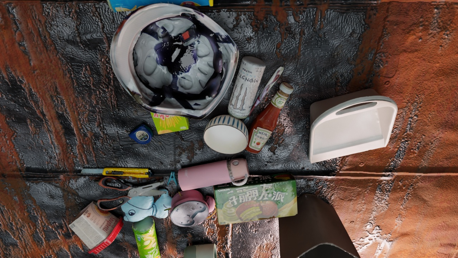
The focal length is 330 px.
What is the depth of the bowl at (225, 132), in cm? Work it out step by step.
Edges: (203, 134), (248, 134)
True span ≈ 11.7 cm
Span in pixels = 248 − 203 = 45 px
Depth = focal length × true span ÷ span in pixels = 330 × 11.7 ÷ 45 = 85.8 cm
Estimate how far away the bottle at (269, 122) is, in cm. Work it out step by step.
Edges: (288, 83), (248, 151)
True span ≈ 20.3 cm
Span in pixels = √((288 − 248)² + (151 − 83)²) = 79 px
Depth = focal length × true span ÷ span in pixels = 330 × 20.3 ÷ 79 = 84.8 cm
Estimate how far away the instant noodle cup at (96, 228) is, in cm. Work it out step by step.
Edges: (122, 218), (88, 252)
True span ≈ 15.1 cm
Span in pixels = √((122 − 88)² + (252 − 218)²) = 48 px
Depth = focal length × true span ÷ span in pixels = 330 × 15.1 ÷ 48 = 103.8 cm
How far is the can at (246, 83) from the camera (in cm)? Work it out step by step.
Edges: (255, 57), (235, 117)
True span ≈ 15.5 cm
Span in pixels = √((255 − 235)² + (117 − 57)²) = 63 px
Depth = focal length × true span ÷ span in pixels = 330 × 15.5 ÷ 63 = 81.2 cm
